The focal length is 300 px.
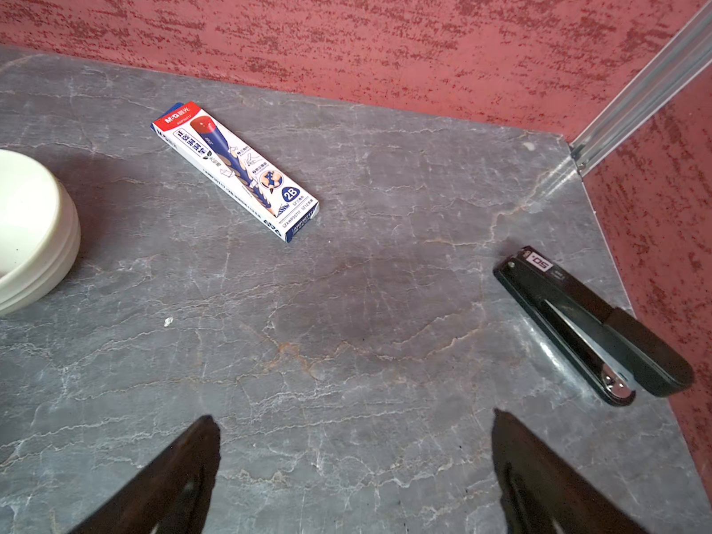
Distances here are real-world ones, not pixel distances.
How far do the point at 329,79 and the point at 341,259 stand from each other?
0.240m

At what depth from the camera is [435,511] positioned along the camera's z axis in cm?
21.6

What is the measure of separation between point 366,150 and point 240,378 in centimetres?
26.1

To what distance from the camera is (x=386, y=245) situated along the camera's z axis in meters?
0.301

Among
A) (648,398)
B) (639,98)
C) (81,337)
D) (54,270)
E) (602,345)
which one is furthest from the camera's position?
(639,98)

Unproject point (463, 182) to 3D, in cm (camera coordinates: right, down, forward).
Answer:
(12.7, -9.4, 35.5)

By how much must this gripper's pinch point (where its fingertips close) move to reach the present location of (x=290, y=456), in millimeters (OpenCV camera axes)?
(-46, 77, 119)

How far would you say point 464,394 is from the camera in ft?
0.833

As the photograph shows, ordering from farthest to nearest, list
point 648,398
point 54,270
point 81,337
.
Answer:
point 648,398
point 81,337
point 54,270

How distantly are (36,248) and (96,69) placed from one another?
26.8 cm

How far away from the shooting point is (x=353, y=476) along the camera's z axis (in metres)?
0.216

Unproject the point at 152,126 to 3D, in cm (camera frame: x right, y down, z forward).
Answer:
(-21.5, -13.8, 30.9)

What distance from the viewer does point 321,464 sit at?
0.216 meters

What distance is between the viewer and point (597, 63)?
1.179ft

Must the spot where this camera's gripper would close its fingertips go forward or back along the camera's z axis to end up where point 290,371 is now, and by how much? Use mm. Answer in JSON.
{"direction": "forward", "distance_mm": 142}

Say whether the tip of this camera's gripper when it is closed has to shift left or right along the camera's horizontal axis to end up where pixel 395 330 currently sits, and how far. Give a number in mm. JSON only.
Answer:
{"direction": "right", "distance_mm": 36}

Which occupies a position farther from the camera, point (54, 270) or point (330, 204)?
point (330, 204)

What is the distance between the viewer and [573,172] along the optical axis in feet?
1.294

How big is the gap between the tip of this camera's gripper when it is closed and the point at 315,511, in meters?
0.153

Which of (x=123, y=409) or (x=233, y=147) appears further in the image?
(x=233, y=147)

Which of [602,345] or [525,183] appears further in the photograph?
[525,183]

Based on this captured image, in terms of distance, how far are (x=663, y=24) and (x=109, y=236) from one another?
593 mm

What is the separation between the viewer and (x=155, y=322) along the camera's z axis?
0.771 ft

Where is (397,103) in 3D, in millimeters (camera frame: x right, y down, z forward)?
(56, -210, 409)

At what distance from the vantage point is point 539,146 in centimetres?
40.4

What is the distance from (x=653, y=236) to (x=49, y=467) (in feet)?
1.973

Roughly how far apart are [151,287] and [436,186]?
29.8cm
